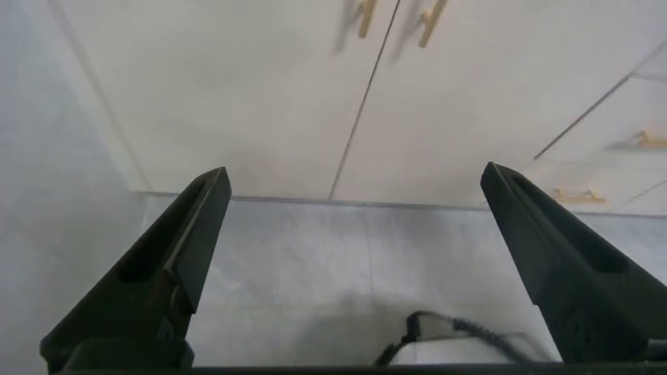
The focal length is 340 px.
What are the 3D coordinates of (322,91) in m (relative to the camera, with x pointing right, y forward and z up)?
(-0.014, 0.508, 0.148)

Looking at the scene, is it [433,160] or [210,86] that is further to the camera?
[433,160]

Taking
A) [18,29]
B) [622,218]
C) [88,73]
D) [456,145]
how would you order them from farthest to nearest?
1. [622,218]
2. [456,145]
3. [88,73]
4. [18,29]

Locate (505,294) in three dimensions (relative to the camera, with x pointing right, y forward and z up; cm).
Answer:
(44.5, 86.7, -26.7)

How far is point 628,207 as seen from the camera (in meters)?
0.964

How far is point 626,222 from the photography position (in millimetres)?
1138

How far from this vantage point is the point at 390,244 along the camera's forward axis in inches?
34.84

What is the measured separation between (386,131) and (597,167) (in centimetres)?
52.7

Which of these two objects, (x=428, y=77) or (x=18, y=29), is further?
(x=428, y=77)

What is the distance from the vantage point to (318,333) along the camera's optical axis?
28.62 inches

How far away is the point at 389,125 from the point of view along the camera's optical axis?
1.934 feet

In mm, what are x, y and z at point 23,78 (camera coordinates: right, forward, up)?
(-343, 376, 124)

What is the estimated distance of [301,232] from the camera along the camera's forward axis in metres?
0.841

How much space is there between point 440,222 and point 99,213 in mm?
794

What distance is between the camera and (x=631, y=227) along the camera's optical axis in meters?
1.131

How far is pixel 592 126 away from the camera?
2.077 ft

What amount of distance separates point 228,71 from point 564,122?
0.592 metres

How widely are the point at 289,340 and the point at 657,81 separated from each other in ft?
2.636

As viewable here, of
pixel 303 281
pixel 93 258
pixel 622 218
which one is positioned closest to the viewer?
pixel 93 258

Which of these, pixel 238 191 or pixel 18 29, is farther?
pixel 238 191

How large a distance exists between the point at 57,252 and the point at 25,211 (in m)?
0.088

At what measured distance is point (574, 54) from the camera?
49.0 centimetres

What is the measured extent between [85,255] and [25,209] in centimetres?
15.5
